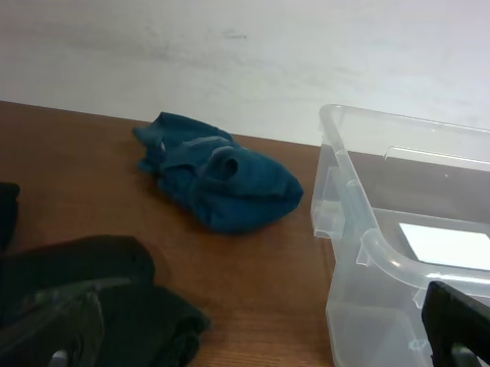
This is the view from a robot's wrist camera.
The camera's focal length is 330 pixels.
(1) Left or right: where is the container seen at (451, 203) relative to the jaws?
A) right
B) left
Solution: A
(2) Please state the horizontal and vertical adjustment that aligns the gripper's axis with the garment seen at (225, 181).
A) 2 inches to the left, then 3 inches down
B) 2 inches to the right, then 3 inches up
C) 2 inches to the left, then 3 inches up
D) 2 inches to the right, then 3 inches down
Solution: A
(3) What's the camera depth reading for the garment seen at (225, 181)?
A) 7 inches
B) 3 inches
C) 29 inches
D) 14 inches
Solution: D
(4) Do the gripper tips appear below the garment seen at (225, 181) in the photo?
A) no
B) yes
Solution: B
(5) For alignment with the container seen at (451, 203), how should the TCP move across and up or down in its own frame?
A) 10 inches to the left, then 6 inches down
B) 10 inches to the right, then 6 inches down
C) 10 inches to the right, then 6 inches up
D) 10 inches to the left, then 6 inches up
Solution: B
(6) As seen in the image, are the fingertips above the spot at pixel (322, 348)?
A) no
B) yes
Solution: B
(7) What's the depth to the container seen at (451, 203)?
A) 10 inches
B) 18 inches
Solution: B
